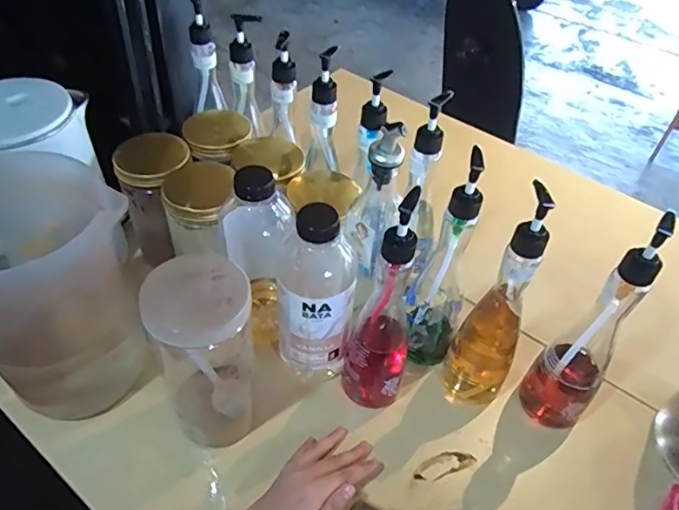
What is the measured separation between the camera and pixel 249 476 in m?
0.544

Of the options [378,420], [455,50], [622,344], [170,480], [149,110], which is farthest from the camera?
[455,50]

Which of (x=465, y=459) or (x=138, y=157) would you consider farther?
(x=138, y=157)

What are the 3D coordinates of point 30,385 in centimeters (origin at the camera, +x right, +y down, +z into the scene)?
(-32.3, 13.7, 55.2)

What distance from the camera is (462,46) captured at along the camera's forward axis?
47.10 inches

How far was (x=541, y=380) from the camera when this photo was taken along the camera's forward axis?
580 mm

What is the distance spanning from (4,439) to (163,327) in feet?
4.767

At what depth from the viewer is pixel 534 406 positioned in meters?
0.595

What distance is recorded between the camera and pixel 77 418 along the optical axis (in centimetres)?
57.1

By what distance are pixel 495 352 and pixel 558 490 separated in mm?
158

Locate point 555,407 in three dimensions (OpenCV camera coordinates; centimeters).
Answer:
(23.4, 16.6, 57.3)

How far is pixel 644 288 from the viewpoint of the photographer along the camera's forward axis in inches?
18.13

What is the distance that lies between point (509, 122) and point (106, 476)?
3.111 feet

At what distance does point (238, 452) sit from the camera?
56.3 centimetres

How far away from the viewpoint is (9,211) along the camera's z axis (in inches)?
20.51

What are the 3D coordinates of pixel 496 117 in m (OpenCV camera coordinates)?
(0.324, -0.282, 1.087)

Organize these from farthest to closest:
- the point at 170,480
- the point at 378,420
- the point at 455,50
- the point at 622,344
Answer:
the point at 455,50 > the point at 622,344 > the point at 378,420 > the point at 170,480

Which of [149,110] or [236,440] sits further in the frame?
[149,110]

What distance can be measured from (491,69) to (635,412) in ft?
2.420

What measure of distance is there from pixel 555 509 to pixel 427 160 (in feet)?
1.280

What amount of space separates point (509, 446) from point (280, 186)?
39.3 centimetres

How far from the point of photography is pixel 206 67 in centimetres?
74.5

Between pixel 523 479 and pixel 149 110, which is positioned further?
pixel 149 110
